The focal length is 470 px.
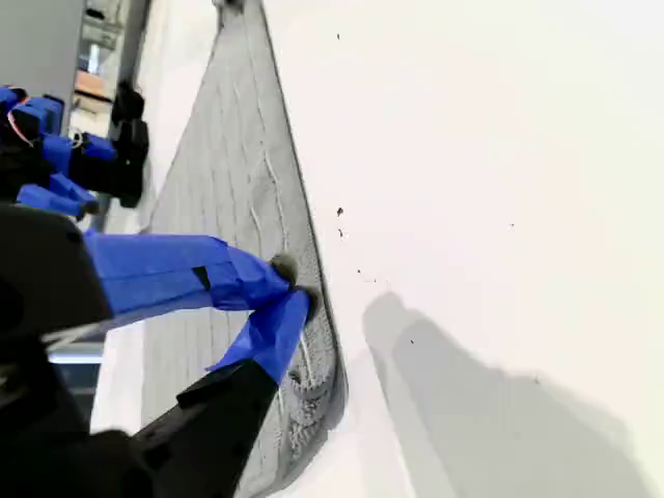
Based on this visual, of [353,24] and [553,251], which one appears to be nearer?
[553,251]

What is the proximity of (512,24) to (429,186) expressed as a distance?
1.81 inches

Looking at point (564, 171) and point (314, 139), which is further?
point (314, 139)

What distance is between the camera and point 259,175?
0.240 m

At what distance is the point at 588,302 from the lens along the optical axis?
0.098 metres

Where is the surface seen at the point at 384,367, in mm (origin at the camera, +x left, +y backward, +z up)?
(-15, -145, -37)

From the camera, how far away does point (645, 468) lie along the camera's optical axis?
8.6 cm

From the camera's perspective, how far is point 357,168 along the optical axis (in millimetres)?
168

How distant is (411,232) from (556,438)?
6.6cm

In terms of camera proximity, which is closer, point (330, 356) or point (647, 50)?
point (647, 50)

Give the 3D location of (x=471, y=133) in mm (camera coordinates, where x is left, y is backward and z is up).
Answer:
(-37, -127, 31)

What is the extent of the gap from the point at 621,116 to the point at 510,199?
2.9cm

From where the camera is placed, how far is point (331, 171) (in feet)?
0.598

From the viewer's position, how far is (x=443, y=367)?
0.125 metres

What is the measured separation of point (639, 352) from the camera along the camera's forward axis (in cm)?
8.9

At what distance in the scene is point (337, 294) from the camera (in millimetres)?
170

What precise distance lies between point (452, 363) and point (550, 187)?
0.050m

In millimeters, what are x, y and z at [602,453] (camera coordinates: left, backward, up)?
(-52, -91, -40)

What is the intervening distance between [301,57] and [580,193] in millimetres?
154

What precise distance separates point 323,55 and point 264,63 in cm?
6.8

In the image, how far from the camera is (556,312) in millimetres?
103
